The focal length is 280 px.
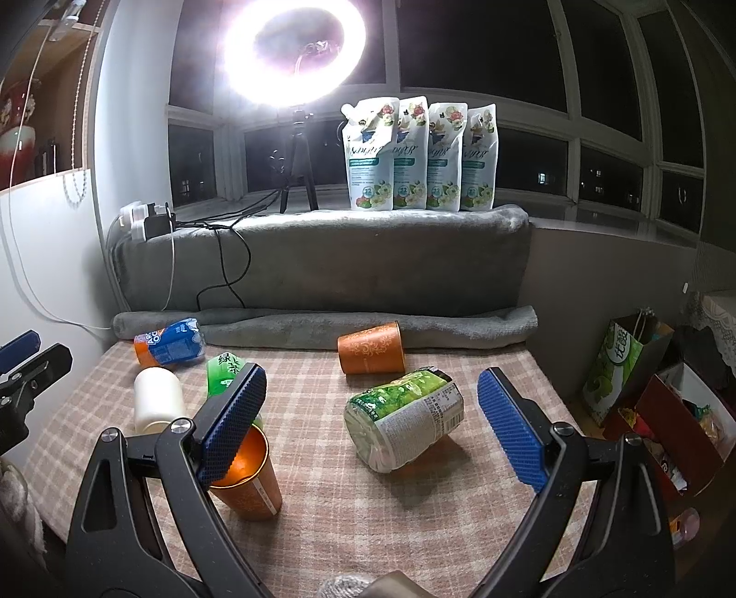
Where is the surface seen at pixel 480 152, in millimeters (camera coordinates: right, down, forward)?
(220, -274, 483)

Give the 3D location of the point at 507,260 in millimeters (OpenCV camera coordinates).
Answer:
(230, -51, 433)

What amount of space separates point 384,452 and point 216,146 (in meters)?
1.282

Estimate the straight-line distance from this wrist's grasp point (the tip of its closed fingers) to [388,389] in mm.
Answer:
136

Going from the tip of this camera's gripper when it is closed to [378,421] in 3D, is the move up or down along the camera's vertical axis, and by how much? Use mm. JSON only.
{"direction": "down", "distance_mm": 72}

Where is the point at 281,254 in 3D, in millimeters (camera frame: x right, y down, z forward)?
(-141, -59, 438)

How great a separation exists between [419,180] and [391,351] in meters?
0.332

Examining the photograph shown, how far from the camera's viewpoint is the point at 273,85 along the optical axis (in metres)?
0.408

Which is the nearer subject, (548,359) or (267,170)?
(548,359)

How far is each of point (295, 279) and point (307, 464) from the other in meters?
0.289

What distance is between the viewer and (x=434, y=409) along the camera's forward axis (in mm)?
241

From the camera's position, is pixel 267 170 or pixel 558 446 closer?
pixel 558 446

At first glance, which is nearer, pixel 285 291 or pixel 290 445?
pixel 290 445

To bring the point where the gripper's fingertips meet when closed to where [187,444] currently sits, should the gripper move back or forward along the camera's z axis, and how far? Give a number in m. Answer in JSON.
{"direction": "back", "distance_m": 0.068}

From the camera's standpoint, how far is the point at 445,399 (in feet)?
0.826

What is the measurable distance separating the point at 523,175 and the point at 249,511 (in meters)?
1.426

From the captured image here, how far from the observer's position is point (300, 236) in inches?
16.83

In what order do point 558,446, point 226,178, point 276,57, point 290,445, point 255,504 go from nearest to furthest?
1. point 558,446
2. point 255,504
3. point 290,445
4. point 276,57
5. point 226,178

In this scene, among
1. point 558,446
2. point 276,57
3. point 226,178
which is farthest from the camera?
point 226,178

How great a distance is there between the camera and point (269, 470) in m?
0.180

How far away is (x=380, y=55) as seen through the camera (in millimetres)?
871

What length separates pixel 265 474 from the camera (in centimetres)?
17.1

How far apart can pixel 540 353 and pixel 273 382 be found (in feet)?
1.688

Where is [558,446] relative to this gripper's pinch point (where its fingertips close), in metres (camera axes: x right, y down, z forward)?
(0.055, 0.010, -0.068)

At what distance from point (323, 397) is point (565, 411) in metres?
0.322

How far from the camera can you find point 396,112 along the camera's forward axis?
442 mm

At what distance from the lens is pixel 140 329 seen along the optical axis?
43.6cm
